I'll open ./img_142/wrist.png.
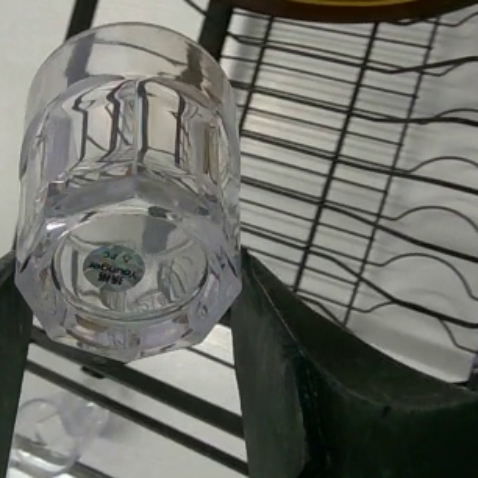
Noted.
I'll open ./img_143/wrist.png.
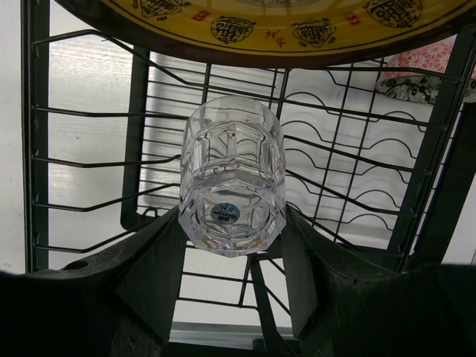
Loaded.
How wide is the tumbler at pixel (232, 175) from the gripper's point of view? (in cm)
4.6 centimeters

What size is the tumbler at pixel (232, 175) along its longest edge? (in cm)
7.7 centimeters

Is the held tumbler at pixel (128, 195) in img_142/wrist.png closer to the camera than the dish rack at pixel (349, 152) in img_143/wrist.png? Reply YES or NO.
YES

